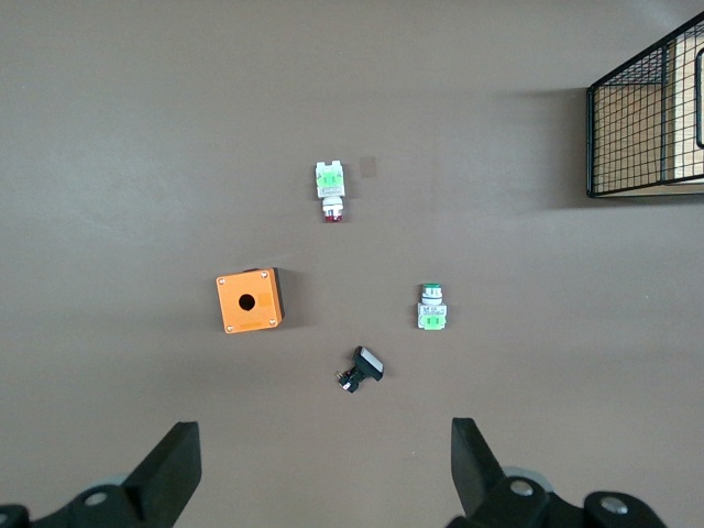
which of the point at (x=686, y=29) and the point at (x=402, y=180) does the camera see from farther away
Answer: point at (x=402, y=180)
what is distance of the point at (x=139, y=385) to the camera
[centimetres] Leave out the unit.
Answer: 63.5
Is the point at (x=443, y=119) nearer than 120 cm to the camera or not?
Answer: yes
How far do you reckon the point at (x=289, y=83) is from the point at (x=375, y=344)? [centimetres] Leave out the unit.
Answer: 39.7
Estimate the camera's range to the point at (x=59, y=407). [centimetres] Leave out the unit.
Answer: 63.7
How far from the camera would you say the point at (x=375, y=344) is? [centimetres] Leave out the unit.
Answer: 63.2
